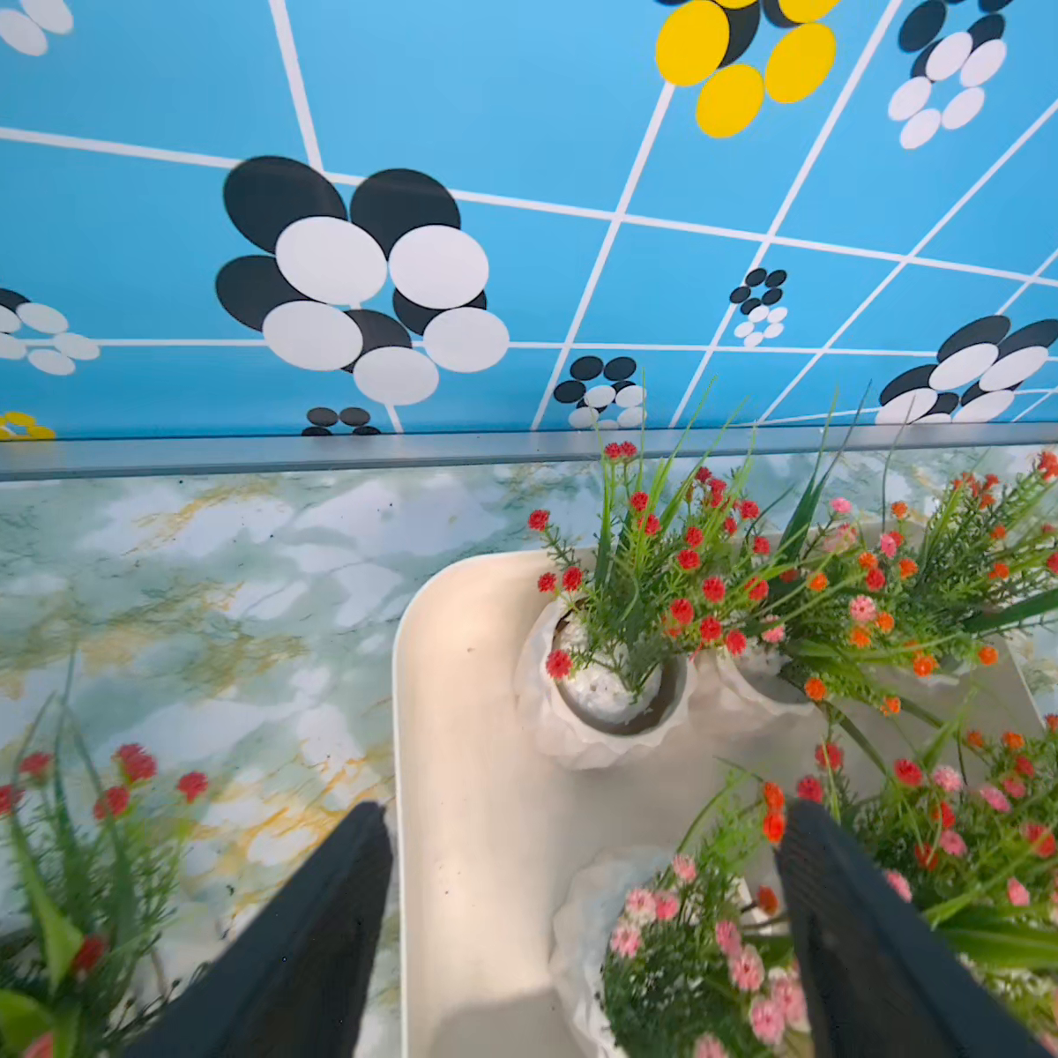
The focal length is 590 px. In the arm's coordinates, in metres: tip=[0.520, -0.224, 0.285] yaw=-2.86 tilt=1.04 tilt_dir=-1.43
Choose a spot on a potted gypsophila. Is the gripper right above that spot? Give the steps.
Potted gypsophila: pixel (649, 600)
Spot straight below the gripper: (457, 872)
Gap right in the picture ≈ 0.066 m
Gap up in the picture ≈ 0.094 m
Picture right, in the arm's axes = (cos(yaw), sin(yaw)) = (cos(-2.86), sin(-2.86)) = (-0.961, -0.278)
Picture up, in the arm's axes = (-sin(yaw), cos(yaw)) = (0.278, -0.961)
Move = gap right × picture right + gap up × picture up = 0.066 × (-0.961, -0.278) + 0.094 × (0.278, -0.961) = (-0.037, -0.109) m
Goal = tip + move = (0.520, -0.224) + (-0.037, -0.109) = (0.483, -0.333) m
Distance to move = √((-0.037)² + (-0.109)²) = 0.115 m
Lined up (within 0.02 m)? 0.115 ≥ 0.02, so no
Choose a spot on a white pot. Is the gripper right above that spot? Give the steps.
White pot: pixel (561, 736)
Spot straight below the gripper: (457, 872)
Gap right in the picture ≈ 0.045 m
Gap up in the picture ≈ 0.057 m
Picture right, in the arm's axes = (cos(yaw), sin(yaw)) = (cos(-2.86), sin(-2.86)) = (-0.961, -0.278)
Picture up, in the arm's axes = (-sin(yaw), cos(yaw)) = (0.278, -0.961)
Move = gap right × picture right + gap up × picture up = 0.045 × (-0.961, -0.278) + 0.057 × (0.278, -0.961) = (-0.027, -0.067) m
Goal = tip + move = (0.520, -0.224) + (-0.027, -0.067) = (0.493, -0.291) m
Distance to move = √((-0.027)² + (-0.067)²) = 0.072 m
Lined up (within 0.02 m)? 0.072 ≥ 0.02, so no
